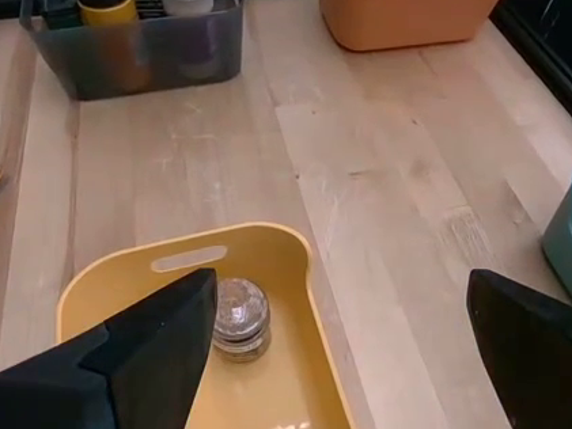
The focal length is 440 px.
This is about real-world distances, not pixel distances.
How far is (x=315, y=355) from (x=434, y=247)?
5.61 inches

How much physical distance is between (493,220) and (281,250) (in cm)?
20.4

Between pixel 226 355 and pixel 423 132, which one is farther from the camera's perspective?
pixel 423 132

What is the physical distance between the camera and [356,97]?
17.88 inches

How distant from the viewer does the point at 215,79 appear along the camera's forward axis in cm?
45.7

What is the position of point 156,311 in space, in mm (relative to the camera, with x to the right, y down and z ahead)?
(-23, 17, 80)

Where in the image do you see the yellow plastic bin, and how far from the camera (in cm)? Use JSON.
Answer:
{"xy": [294, 311], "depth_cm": 30.5}

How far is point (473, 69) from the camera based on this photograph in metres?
0.485

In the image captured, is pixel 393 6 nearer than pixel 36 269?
No

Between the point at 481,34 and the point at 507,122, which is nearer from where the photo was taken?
the point at 507,122

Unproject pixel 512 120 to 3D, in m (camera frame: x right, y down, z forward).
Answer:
(0.233, -0.097, 0.441)

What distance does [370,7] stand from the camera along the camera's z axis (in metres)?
0.438

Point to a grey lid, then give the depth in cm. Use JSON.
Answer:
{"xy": [234, 318], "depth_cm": 25.9}

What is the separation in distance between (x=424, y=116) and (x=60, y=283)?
1.179ft

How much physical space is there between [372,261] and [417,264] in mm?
36

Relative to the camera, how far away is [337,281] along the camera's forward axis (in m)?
0.338

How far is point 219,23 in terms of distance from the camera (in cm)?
40.8

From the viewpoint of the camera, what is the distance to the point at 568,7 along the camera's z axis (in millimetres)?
1377

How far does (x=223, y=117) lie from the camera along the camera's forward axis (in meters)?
0.434
